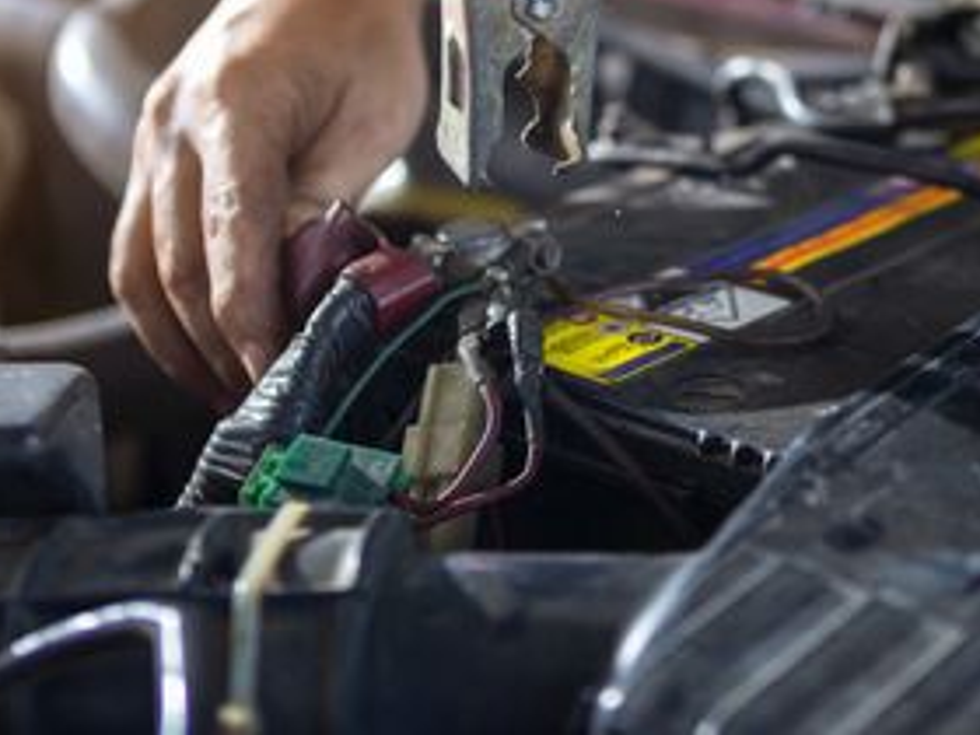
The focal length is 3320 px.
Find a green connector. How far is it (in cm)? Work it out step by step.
Position in the image: (323, 474)
Opposite edges: (243, 484), (404, 474)
Apparent span = √((404 - 243)² + (484 - 474)²) = 161 px
Real span ≈ 3.9 cm
Depth = focal length · real span / apparent span = 3320 · 3.9 / 161 = 80.4 cm
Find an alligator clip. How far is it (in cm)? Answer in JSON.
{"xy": [512, 36], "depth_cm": 84.1}
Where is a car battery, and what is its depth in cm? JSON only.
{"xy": [827, 281], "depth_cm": 92.6}
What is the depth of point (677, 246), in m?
0.963
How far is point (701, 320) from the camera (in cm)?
89.3
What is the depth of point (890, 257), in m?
0.947
